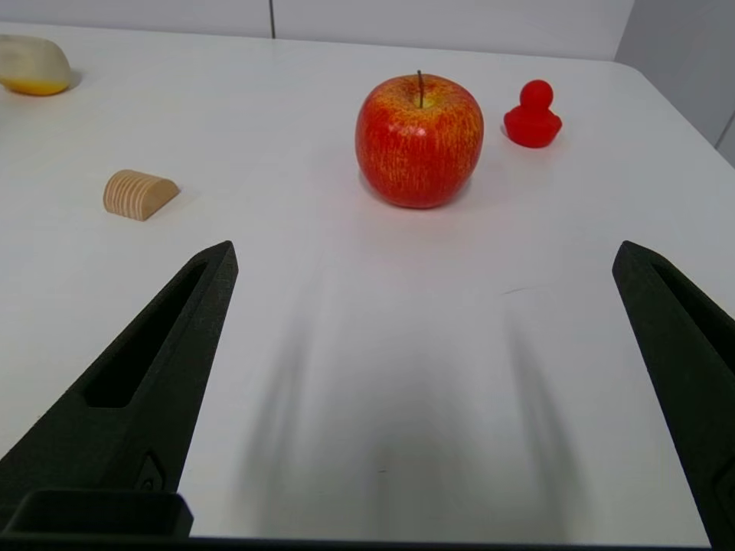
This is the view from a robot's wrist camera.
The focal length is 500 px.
**If you put the apple at pixel (419, 121) next to the pale wooden block at pixel (140, 192) on a table, which would be longer?**
The apple

**When the apple at pixel (419, 121) is moved to the pale wooden block at pixel (140, 192), does it go right or left in the photo?**
Left

